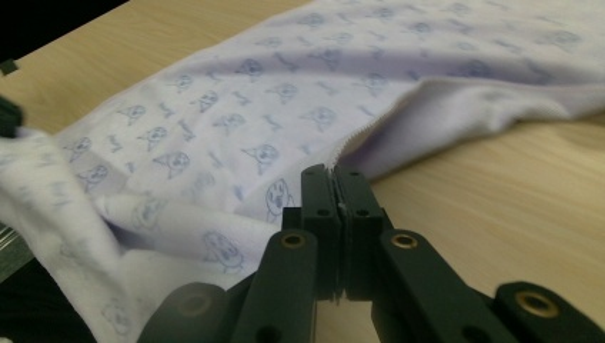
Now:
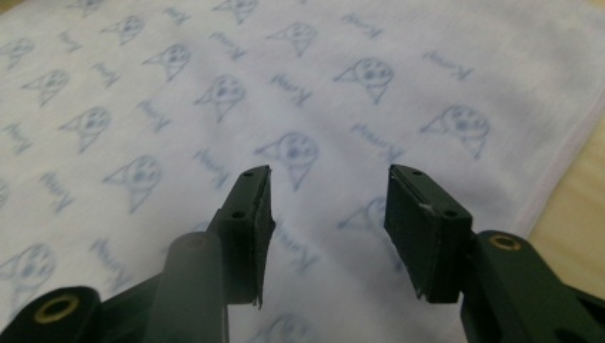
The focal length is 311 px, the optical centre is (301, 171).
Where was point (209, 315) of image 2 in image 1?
on the gripper
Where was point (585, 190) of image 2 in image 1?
[561, 175]
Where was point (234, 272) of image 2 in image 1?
on the gripper
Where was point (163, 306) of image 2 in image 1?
on the gripper
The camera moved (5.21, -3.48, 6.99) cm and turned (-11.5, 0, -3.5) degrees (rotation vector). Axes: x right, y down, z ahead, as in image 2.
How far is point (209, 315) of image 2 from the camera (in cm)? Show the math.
Match in image 1: it moves with the camera, so can't triangulate
Depth: about 5.1 cm
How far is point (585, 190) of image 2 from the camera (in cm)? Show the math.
Match in image 1: (561, 175)
Lens distortion: small
Without the rotation = (561, 175) rotated by (11.5, 0, 3.5) degrees = (565, 128)
Parallax in y = 128 - 190 = -62 px
Pixels from centre = 128 - 171 = -43 px
Depth = (focal length * move down - pixels from centre * move ahead) / parallax = (311 * (-3.48) - (-43) * 6.99) / (-62) = (-1082.28 - (-300.57)) / (-62) = -781.71 / (-62) = 12.6 cm
